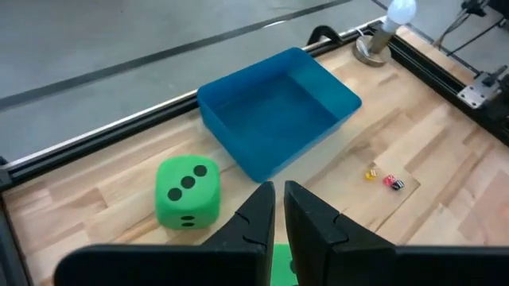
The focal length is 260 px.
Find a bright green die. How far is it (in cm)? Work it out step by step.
Location: (188, 185)
Opposite edges: (187, 156), (187, 228)
Size in the image = 228 − 156 = 72 px
Physical size ≈ 9.4 cm
Distance from the camera = focal length × physical size ÷ size in the image = 260 × 9.4 ÷ 72 = 33.9 cm
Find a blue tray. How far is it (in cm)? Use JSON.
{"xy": [274, 106], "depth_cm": 51.7}
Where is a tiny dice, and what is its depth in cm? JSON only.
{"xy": [398, 185], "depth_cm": 46.1}
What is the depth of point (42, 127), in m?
1.325
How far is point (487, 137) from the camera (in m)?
0.588
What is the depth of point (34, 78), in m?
1.480
